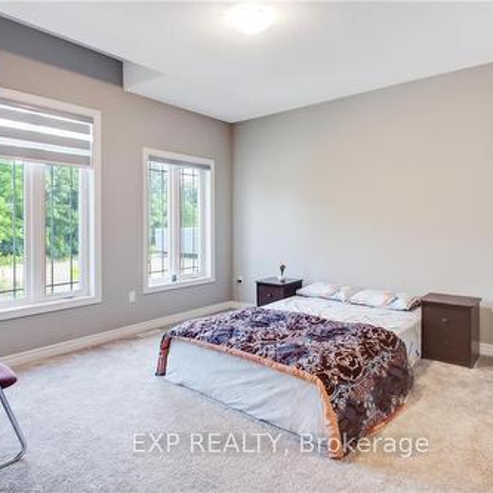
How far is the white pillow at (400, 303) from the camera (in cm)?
356.4
